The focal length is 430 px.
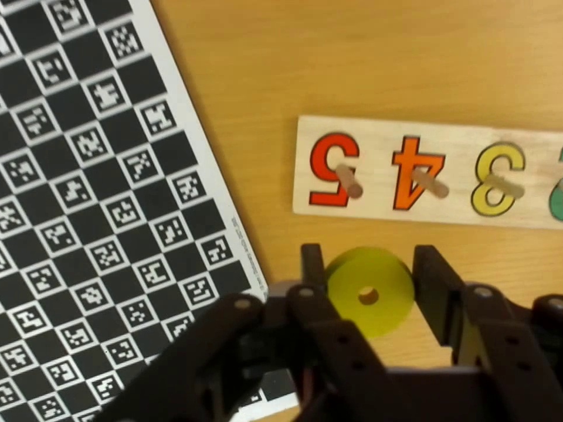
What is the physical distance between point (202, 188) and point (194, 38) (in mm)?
79

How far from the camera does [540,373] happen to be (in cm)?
8.5

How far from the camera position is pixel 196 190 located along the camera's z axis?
0.795 ft

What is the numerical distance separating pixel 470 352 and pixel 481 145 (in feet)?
0.502

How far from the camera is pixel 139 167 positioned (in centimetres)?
23.7

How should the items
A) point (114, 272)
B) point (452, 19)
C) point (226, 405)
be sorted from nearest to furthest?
point (226, 405) < point (452, 19) < point (114, 272)

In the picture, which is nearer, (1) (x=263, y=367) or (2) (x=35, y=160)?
(1) (x=263, y=367)

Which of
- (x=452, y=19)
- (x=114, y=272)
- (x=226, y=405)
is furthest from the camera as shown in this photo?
(x=114, y=272)

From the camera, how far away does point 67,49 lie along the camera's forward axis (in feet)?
0.718

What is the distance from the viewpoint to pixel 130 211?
24.4cm

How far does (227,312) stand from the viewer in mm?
114

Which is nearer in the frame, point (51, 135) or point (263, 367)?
point (263, 367)

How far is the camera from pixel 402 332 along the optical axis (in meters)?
0.278

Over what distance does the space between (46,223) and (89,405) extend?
12.3 centimetres

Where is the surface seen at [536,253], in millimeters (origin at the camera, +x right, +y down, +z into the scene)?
(156, 26, 260)

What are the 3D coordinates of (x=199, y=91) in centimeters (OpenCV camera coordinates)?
(-4.4, -6.5, 23.3)

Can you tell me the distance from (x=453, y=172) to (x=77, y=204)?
20.8 cm

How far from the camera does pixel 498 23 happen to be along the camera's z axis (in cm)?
22.0

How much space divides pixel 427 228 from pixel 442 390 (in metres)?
0.178

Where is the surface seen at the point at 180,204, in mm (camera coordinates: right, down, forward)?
(-57, -4, 244)

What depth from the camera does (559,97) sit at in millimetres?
231

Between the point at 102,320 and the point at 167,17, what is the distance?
0.177 metres

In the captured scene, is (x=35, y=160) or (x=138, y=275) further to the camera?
(x=138, y=275)
